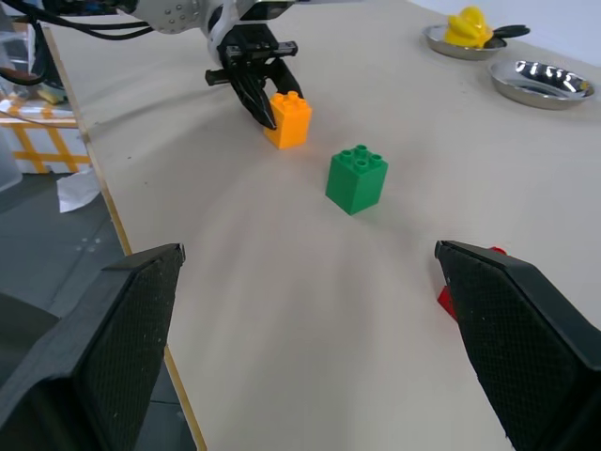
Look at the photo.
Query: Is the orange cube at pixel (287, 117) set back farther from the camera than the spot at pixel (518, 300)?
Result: yes
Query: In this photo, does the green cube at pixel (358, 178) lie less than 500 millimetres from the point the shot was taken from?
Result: yes
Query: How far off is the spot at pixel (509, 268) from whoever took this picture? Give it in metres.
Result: It's 0.075 metres away.
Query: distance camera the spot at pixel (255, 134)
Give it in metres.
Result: Around 0.370 metres.
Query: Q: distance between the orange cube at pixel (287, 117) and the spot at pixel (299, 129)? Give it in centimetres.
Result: Straight line: 1.9 centimetres.
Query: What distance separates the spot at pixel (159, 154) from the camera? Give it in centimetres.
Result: Approximately 33.2 centimetres.
